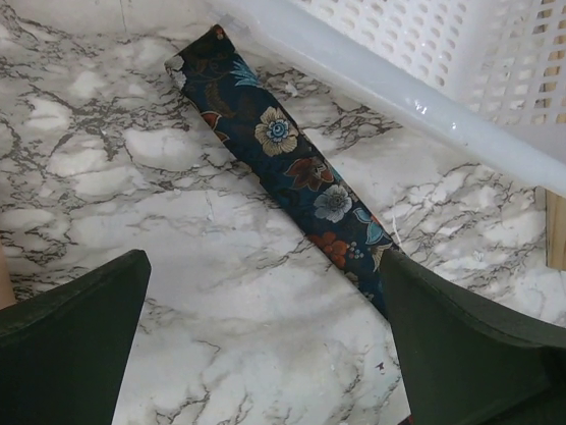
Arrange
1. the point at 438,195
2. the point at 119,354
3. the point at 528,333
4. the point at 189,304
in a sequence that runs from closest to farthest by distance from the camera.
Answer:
the point at 528,333, the point at 119,354, the point at 189,304, the point at 438,195

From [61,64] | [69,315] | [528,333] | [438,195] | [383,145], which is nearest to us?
[528,333]

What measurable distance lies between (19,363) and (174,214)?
0.14 m

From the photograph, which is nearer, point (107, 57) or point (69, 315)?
point (69, 315)

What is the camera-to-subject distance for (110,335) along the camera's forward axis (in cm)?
11.6

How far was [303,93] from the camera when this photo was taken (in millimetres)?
244

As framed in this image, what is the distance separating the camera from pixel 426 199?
0.28 m

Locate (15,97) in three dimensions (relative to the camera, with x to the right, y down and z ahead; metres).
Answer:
(-0.127, -0.055, 0.187)

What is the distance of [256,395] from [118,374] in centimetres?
14.0

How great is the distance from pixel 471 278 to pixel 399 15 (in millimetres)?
199

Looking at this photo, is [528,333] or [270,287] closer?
[528,333]

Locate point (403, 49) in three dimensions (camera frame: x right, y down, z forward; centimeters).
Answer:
(8.0, -10.8, 26.3)

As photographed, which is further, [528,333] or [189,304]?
[189,304]

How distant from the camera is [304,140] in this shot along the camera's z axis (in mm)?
220

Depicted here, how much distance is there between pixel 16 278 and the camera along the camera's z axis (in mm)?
192

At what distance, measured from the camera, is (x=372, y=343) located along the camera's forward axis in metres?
0.27

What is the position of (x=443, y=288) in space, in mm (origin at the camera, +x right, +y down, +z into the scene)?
(42, 20, 104)

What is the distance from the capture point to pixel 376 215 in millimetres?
269

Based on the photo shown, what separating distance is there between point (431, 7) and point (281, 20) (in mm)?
195

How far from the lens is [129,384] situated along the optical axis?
0.704 ft

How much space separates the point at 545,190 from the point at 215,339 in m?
0.29

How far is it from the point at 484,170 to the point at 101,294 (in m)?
0.29

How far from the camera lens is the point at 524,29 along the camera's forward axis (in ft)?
0.85
